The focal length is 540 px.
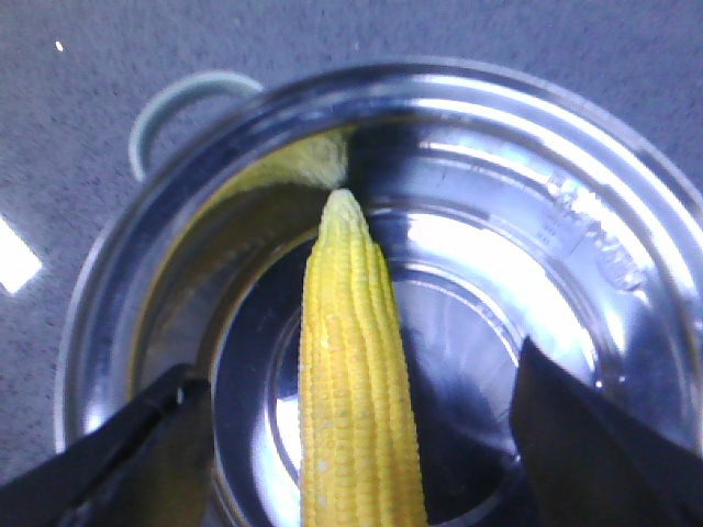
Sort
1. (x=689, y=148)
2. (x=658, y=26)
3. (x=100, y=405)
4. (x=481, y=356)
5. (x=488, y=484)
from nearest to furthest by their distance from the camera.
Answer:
1. (x=100, y=405)
2. (x=488, y=484)
3. (x=481, y=356)
4. (x=689, y=148)
5. (x=658, y=26)

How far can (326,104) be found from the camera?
218 mm

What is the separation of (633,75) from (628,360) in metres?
0.241

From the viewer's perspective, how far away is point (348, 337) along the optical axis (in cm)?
22.2

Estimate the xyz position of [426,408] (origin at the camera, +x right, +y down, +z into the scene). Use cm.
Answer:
(3.9, 7.7, 26.6)

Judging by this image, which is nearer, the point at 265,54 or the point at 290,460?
the point at 290,460

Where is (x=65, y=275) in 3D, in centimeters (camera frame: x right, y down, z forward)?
(-17.9, 1.5, 34.5)

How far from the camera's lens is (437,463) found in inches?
10.03

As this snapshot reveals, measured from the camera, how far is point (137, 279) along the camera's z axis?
0.203 m

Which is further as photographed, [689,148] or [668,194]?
[689,148]

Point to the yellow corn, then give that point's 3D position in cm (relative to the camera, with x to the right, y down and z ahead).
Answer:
(346, 286), at (-0.1, 1.5, 23.3)

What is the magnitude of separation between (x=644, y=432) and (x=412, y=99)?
6.38 inches

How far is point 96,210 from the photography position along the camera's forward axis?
362 mm

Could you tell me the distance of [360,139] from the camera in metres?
0.229

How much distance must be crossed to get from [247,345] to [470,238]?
0.122 metres

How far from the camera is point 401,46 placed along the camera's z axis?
39.6 cm

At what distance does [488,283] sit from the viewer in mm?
272

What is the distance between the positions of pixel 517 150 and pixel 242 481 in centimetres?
18.7
